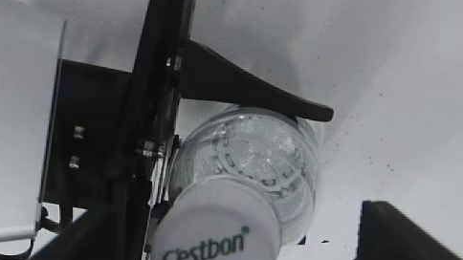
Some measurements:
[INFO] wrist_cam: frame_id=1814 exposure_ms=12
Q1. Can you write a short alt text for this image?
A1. Close-up from above of a clear bottle with a printed white cap beside black gripper parts on a light surface.

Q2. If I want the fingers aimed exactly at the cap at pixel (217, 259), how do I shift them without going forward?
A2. 0.5 cm to the left; 0.0 cm down

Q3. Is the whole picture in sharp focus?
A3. No, the image is somewhat soft, and the dark shape at the lower right is especially blurry.

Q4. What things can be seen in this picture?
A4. A clear bottle with a white cap, black mechanical parts with screws, a pale panel on the left, a blurry dark shape at the lower right and a light speckled surface.

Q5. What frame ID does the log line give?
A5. The log line gives frame ID 1814.

